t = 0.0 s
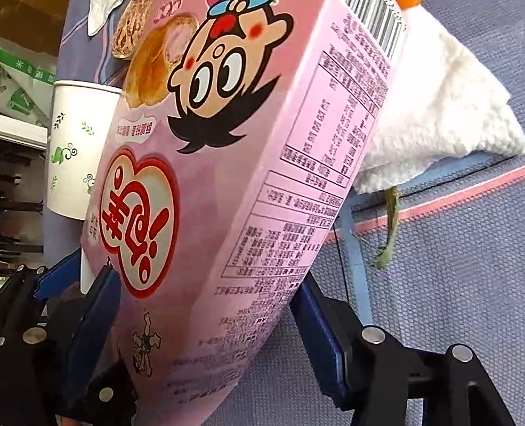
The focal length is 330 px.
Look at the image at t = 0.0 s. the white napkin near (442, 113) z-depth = 11cm
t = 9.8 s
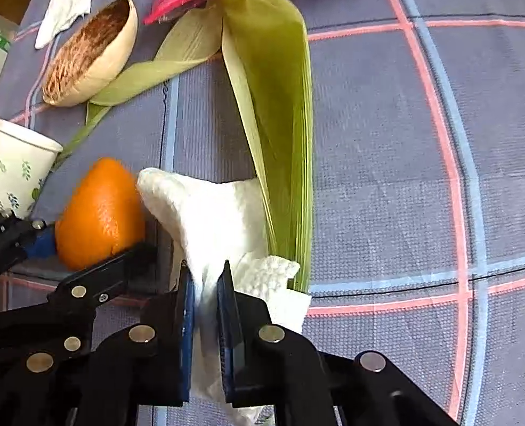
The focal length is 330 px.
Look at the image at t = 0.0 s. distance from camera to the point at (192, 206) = 9cm
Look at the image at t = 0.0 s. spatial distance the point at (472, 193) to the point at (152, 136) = 12cm
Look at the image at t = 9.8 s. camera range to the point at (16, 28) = 66cm
